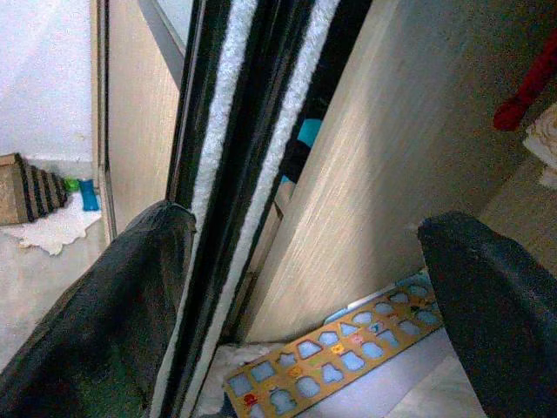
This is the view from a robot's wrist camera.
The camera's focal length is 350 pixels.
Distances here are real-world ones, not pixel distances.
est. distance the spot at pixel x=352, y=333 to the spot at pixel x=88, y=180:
96.5 cm
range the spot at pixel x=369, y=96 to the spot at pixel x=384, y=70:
2.3 cm
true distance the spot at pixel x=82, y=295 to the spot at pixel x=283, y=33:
13.4 cm
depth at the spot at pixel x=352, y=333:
53.8 cm
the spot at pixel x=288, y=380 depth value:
47.4 cm
